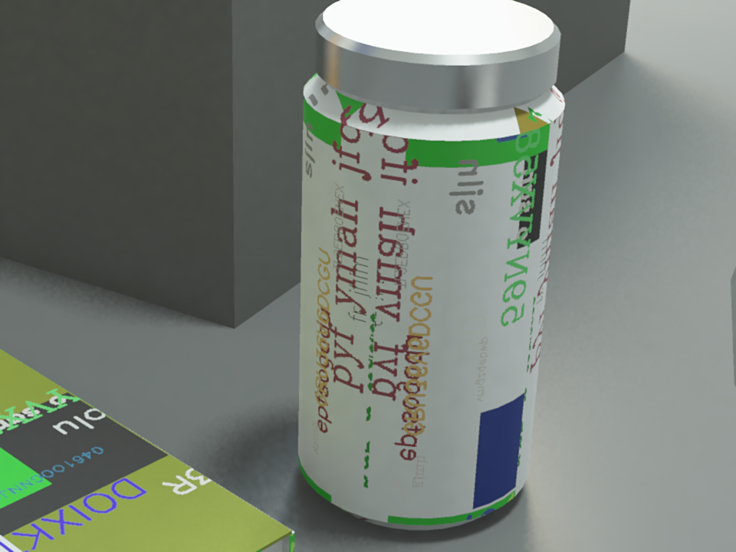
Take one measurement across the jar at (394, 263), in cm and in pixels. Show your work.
Real span ≈ 6.6 cm
Edges: (301, 262), (548, 266)
Apparent span = √((548 − 301)² + (266 − 262)²) = 247 px
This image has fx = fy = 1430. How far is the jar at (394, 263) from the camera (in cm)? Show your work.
Distance = focal length × real span ÷ apparent span = 1430 × 6.6 ÷ 247 = 38.2 cm
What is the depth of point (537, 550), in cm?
39.6
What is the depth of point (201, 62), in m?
0.47
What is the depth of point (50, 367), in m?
0.48
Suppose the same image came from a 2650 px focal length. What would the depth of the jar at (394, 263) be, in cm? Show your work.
Distance = focal length × real span ÷ apparent span = 2650 × 6.6 ÷ 247 = 70.8 cm
